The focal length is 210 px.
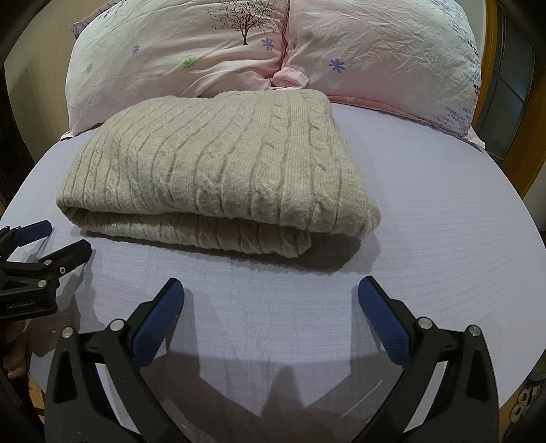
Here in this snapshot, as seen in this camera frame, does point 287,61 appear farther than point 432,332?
Yes

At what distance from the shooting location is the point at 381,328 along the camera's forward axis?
7.6 cm

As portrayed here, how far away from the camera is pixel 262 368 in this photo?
84 millimetres

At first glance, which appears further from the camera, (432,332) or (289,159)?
(289,159)

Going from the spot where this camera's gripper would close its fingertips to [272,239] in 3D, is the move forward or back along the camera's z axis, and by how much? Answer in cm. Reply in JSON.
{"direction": "back", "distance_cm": 2.1}

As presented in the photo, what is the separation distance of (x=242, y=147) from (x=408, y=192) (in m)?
0.16

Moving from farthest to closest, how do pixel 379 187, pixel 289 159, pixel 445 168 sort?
pixel 445 168, pixel 379 187, pixel 289 159

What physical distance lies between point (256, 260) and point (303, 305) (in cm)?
3.8

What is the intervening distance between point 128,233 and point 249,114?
0.12 metres

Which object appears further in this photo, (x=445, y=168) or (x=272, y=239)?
(x=445, y=168)

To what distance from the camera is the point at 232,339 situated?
0.09 m

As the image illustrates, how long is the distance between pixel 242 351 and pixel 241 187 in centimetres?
7.9

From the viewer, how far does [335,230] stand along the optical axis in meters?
0.09

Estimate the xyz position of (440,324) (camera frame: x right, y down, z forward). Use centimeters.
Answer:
(10.8, 6.6, 9.1)

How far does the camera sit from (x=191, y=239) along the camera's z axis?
4.53 inches

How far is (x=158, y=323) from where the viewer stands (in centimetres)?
7.3

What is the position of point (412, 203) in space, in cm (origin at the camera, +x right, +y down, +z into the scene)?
(12.4, -1.7, 15.8)

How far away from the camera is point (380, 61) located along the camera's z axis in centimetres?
22.3

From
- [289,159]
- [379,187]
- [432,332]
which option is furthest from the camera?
[379,187]

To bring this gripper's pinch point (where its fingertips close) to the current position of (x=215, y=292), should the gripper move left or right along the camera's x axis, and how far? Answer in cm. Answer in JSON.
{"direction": "left", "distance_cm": 3.4}

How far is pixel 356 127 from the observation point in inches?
9.61

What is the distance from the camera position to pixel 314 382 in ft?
0.26

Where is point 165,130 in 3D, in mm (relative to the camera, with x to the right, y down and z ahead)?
(-66, -57, 106)

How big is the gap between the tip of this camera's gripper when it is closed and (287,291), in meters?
0.02

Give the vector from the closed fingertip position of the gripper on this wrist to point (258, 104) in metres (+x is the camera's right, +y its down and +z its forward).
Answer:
(-0.013, -0.135, 0.024)

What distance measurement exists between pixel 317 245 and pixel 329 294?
1.32 inches

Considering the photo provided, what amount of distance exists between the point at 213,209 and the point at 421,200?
18.2cm
